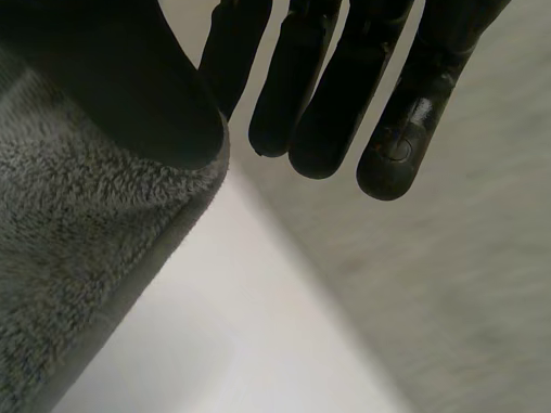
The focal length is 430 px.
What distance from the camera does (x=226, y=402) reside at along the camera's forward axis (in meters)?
0.412

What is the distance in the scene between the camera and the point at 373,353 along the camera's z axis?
66.5 cm

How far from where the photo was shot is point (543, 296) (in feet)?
1.882

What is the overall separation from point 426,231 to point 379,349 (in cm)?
19.3

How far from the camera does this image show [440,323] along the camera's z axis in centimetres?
62.5

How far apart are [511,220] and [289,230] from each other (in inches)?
12.65

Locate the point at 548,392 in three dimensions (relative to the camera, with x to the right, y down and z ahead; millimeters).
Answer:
(352, 241, 576)

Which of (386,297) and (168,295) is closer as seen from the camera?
(168,295)

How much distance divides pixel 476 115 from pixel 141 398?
541 millimetres

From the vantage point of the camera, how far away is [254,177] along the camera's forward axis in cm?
73.8

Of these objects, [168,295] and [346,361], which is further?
[346,361]

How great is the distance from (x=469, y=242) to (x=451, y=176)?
9.5 centimetres

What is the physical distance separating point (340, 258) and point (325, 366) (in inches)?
6.78

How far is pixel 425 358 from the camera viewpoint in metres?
0.635

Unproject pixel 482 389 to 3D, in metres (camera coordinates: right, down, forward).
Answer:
(0.283, 0.251, 0.607)

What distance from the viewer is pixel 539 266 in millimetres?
574

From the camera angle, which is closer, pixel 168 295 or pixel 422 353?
pixel 168 295

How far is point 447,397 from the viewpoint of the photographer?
2.051 feet

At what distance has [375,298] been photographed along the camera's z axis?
661 millimetres

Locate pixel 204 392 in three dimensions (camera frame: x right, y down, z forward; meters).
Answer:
(-0.066, 0.173, 0.401)

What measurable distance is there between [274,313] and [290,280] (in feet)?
0.329
